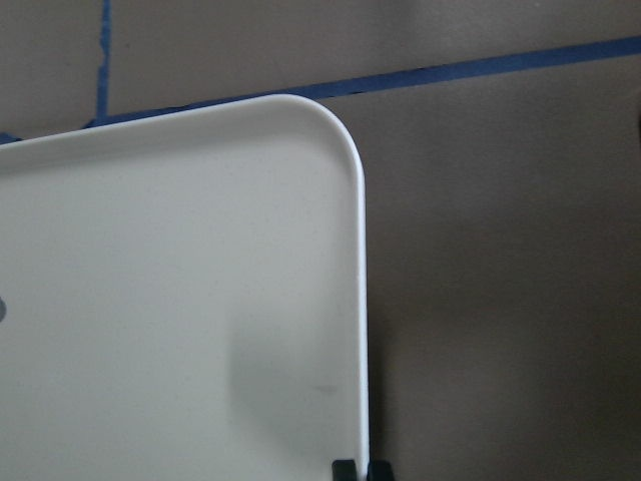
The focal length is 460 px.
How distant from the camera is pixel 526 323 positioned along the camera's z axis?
0.252 m

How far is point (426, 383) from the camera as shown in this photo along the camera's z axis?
9.88 inches

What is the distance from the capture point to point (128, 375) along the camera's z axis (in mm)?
206

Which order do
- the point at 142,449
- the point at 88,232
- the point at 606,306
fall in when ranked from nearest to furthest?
the point at 142,449, the point at 88,232, the point at 606,306

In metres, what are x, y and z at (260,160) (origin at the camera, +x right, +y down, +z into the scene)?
(-0.029, -0.037, 0.220)

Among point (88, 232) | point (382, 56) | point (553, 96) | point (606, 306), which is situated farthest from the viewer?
point (382, 56)

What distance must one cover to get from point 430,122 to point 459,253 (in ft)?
0.266

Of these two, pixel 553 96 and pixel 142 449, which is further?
pixel 553 96

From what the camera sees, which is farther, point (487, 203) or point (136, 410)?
point (487, 203)

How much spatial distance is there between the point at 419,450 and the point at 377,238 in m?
0.114

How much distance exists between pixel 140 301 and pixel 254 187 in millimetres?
72

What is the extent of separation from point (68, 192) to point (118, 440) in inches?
4.83

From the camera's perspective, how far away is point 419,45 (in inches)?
11.51

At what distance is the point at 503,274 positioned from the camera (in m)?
0.259

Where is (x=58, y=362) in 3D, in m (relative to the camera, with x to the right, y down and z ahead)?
(-0.124, 0.058, 0.218)

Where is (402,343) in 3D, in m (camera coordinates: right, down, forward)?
(0.043, 0.056, 0.250)

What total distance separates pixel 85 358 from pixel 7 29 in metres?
0.360

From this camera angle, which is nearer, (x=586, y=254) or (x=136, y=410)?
(x=136, y=410)

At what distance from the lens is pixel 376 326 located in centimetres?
24.4

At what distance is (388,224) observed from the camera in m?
0.260

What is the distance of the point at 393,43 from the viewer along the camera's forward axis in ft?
0.970

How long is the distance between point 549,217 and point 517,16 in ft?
0.409

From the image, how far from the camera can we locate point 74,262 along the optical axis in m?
0.221
